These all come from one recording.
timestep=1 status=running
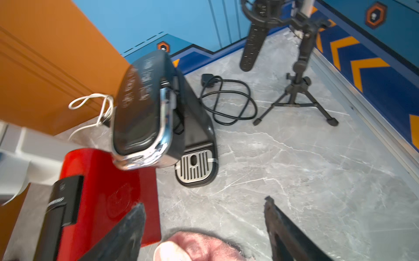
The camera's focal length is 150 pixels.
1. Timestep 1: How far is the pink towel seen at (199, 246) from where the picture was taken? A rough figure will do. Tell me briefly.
Maybe 31 cm.
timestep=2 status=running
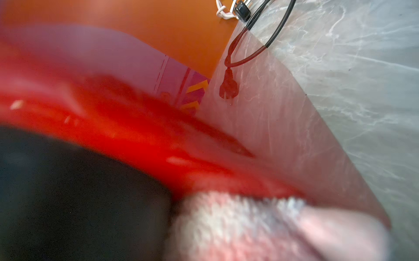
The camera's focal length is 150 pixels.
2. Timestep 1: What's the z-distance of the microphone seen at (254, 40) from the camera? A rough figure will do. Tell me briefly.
31 cm from the camera.
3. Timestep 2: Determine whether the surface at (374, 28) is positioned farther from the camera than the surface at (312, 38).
no
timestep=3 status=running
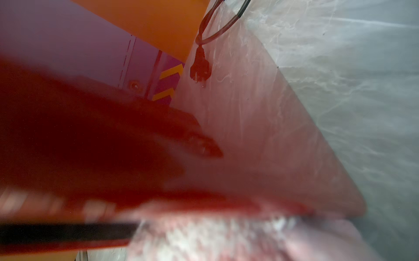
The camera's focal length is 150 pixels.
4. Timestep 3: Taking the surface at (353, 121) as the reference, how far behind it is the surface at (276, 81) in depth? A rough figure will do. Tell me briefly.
Around 5 cm deeper.
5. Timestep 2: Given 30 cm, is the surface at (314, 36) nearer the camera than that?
yes
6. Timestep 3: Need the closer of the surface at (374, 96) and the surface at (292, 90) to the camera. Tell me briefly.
the surface at (374, 96)
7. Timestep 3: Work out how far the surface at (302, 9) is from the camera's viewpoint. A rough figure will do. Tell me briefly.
Looks like 15 cm.
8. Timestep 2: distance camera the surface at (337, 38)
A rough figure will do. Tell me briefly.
Estimated at 17 cm.
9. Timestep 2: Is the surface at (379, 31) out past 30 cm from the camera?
no
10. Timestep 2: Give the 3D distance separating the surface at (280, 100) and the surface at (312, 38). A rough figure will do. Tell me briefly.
Around 9 cm, point to point.
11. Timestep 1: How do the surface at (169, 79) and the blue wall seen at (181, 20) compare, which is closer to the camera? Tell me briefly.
Going with the surface at (169, 79).
